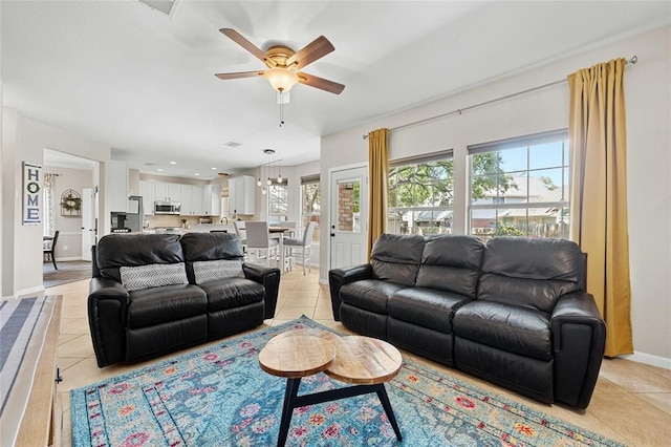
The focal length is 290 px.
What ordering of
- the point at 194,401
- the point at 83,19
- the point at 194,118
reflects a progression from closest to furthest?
the point at 194,401, the point at 83,19, the point at 194,118

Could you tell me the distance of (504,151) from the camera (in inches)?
126

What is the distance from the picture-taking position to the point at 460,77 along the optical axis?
10.0 ft

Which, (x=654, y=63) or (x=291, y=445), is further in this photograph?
(x=654, y=63)

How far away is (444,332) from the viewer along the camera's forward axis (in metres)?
2.20

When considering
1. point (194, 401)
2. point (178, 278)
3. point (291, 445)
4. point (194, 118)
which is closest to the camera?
point (291, 445)

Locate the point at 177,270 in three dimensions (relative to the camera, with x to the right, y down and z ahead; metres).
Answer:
(-1.58, 0.47, 2.90)

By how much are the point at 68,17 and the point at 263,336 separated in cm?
296

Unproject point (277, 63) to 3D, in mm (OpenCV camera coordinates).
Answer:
(-483, -1327, 2404)

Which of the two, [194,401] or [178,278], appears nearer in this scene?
[194,401]

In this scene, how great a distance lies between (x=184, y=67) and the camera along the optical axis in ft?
9.29

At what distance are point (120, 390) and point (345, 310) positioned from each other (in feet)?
6.04

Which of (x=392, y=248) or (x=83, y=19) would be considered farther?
(x=392, y=248)

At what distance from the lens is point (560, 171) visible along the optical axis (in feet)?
9.42

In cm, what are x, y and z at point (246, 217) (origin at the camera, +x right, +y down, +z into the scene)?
(-267, -17, 873)

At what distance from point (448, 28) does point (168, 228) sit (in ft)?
29.6

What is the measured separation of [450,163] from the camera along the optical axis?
12.1 feet

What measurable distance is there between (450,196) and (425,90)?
131 cm

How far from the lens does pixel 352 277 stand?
308 centimetres

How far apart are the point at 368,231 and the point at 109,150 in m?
5.50

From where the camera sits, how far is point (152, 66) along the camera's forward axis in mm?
2805

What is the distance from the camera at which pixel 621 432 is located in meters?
1.57

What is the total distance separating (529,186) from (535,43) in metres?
1.33
